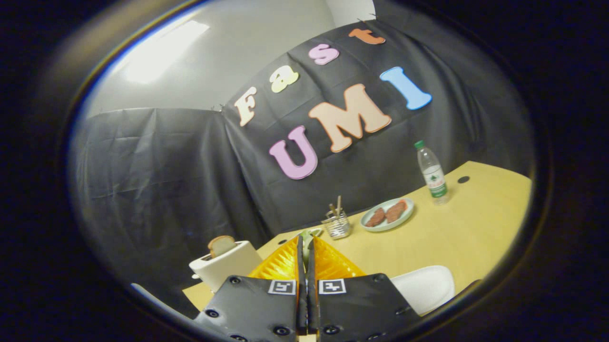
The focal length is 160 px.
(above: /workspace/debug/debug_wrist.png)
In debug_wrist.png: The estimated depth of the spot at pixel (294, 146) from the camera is 0.978 m.
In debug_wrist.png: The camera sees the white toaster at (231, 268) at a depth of 0.314 m.
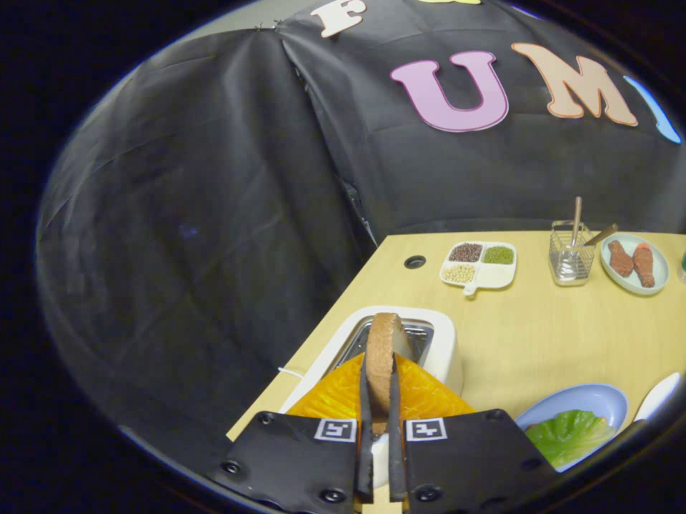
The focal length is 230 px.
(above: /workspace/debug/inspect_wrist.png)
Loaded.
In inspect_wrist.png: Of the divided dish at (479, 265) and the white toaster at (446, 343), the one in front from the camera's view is the white toaster.
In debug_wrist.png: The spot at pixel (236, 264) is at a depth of 0.332 m.
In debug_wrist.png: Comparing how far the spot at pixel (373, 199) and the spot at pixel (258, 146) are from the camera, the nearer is the spot at pixel (373, 199).
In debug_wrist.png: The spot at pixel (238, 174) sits 1.133 m from the camera.
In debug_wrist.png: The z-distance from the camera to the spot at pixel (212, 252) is 0.320 m.
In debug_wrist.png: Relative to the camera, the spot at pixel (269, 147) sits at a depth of 1.067 m.
